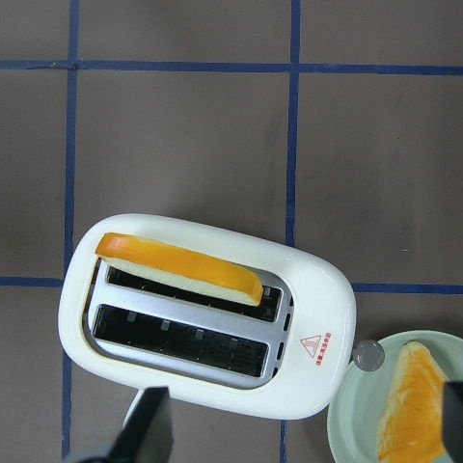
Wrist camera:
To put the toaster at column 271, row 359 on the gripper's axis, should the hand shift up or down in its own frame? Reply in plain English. It's down in the gripper's frame.
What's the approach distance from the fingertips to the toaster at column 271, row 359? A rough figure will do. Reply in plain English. About 171 millimetres along the axis.
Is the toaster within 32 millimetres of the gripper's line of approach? no
